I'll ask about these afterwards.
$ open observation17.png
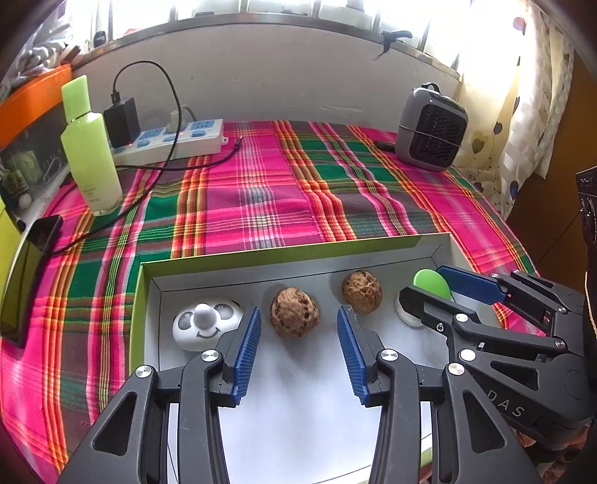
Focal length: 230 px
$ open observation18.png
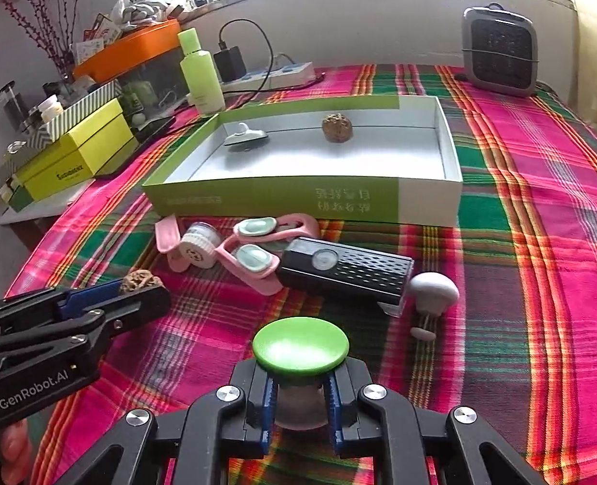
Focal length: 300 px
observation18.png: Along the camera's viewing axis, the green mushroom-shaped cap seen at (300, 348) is 9.4cm out.
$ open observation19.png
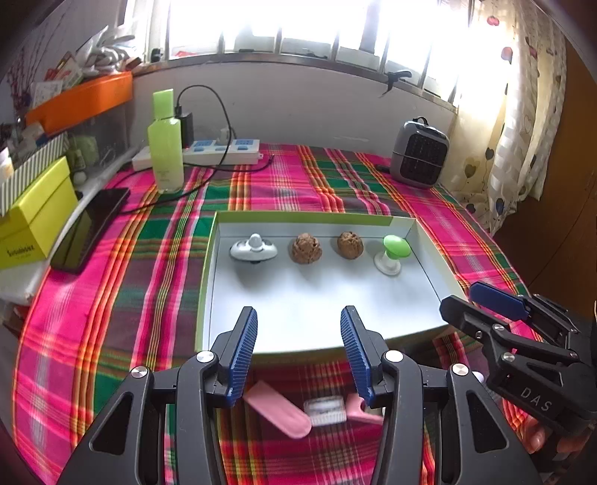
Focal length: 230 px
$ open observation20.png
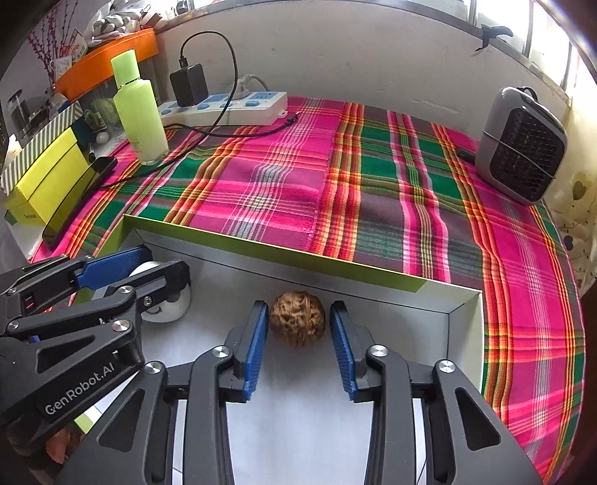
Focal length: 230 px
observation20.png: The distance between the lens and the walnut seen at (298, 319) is 10.5cm.
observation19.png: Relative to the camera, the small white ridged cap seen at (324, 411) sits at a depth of 11.8cm.
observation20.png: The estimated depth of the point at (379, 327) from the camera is 12.2cm.
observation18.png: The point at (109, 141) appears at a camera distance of 44.9cm.
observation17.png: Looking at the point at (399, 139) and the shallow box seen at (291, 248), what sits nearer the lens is the shallow box seen at (291, 248).
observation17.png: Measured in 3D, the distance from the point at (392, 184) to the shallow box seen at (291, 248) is 20.6cm.
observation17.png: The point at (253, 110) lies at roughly 40.5cm from the camera.
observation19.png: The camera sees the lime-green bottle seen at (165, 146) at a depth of 24.9cm.
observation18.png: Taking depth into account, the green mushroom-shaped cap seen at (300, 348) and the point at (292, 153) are 21.4cm apart.
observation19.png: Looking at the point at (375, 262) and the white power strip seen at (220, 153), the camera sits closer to the point at (375, 262).
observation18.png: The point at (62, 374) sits 7.4cm from the camera.
